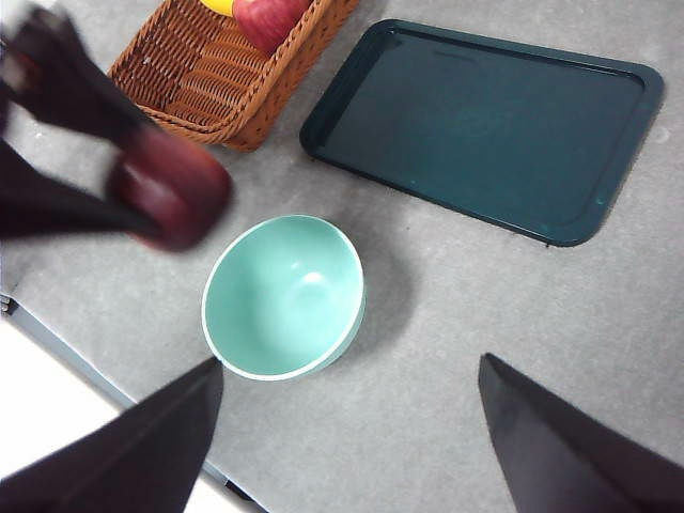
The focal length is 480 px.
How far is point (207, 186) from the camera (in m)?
0.216
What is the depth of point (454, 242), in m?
0.366
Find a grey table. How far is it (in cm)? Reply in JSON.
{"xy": [449, 322], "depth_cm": 34.2}
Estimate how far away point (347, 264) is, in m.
0.340
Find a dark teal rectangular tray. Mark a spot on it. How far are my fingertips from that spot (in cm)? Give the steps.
Where the fingertips would meet: pixel (354, 370), depth ≈ 12.3 cm
Dark teal rectangular tray: pixel (486, 128), depth ≈ 39.4 cm
Ahead = object depth - fingertip depth = 39.4 - 12.3 = 27.1 cm
Right of the fingertips ≈ 11.0 cm
Down from the fingertips ≈ -13.3 cm
Distance = √(ahead² + right² + down²) = √(27.1² + 11.0² + (-13.3)²) = 32.1 cm
